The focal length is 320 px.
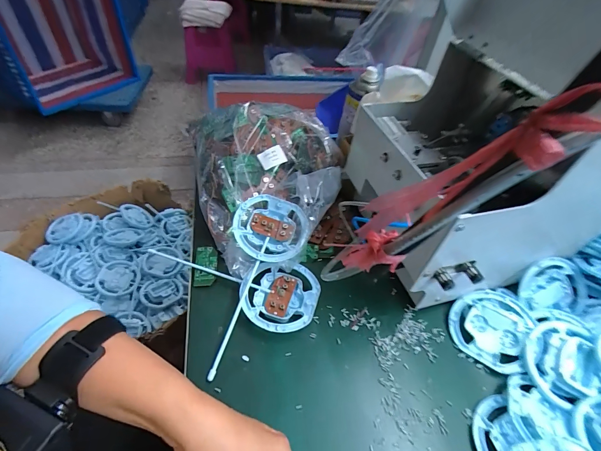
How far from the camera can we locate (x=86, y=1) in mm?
1632

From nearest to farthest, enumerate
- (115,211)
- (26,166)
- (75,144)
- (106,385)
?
(106,385) < (115,211) < (26,166) < (75,144)

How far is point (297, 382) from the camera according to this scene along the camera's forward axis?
37.0 cm

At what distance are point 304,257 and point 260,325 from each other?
0.132 m

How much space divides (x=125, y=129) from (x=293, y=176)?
1747 millimetres

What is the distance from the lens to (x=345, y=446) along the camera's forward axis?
0.334 meters

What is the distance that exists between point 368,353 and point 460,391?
0.115 m

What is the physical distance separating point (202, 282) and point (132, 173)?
54.58 inches

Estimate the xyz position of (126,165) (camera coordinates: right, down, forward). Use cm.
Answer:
(-87.6, -30.4, 161.8)

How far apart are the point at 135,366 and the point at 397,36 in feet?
2.218

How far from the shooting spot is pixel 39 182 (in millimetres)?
1515

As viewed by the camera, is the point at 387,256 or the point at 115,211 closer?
the point at 387,256

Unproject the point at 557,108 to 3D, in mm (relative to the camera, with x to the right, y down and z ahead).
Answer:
(104, -47, 130)

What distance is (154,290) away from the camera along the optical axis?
0.832 meters

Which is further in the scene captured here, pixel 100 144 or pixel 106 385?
pixel 100 144

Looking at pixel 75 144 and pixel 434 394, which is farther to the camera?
pixel 75 144

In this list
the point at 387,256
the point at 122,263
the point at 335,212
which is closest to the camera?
the point at 387,256

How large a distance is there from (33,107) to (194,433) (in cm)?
210.0

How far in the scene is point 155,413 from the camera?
24.6 centimetres

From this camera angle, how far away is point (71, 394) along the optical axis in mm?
247

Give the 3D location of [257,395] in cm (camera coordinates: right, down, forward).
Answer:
(-4.7, 18.7, 35.3)

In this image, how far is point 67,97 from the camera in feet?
5.812

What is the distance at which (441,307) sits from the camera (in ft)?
1.492
